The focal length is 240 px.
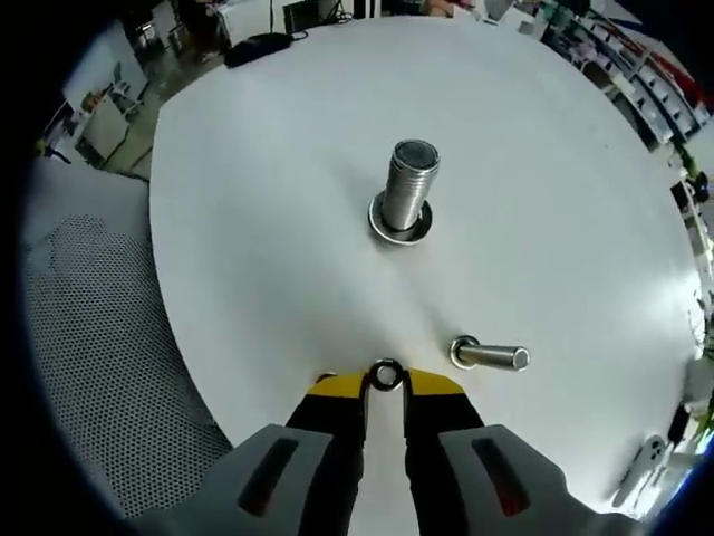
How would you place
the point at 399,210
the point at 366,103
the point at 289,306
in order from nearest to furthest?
the point at 399,210 → the point at 289,306 → the point at 366,103

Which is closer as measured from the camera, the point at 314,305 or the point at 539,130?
the point at 314,305

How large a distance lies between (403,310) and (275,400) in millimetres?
95

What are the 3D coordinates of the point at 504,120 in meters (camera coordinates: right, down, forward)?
(0.139, -0.159, 0.187)

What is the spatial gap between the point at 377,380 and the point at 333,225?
9.6 centimetres

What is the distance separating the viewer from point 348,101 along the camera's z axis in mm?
179

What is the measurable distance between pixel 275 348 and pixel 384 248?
89 mm

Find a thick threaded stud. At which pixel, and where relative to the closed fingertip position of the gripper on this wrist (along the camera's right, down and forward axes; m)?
[411,184], offset (0.004, -0.089, -0.038)

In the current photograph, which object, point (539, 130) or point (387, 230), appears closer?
point (387, 230)

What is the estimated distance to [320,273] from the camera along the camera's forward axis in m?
0.137

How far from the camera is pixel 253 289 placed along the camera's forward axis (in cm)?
13.3

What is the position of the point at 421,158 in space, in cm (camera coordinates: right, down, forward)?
(1.8, -4.2, 8.2)

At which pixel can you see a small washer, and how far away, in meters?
[386,374], 0.122 meters

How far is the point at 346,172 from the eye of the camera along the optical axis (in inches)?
6.16

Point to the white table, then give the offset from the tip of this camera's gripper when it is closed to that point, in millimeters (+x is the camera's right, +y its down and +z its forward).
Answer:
(258,200), offset (-94, -104, 21)

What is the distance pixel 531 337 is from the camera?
0.132 m

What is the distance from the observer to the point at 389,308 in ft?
0.439

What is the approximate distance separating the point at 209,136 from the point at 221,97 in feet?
0.274

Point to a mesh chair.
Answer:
(100, 335)

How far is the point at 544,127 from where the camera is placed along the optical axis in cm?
19.4

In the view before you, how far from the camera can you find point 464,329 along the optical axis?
0.434 ft

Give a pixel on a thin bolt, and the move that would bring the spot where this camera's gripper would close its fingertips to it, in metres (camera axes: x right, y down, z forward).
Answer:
[491,356], offset (0.038, -0.019, -0.042)
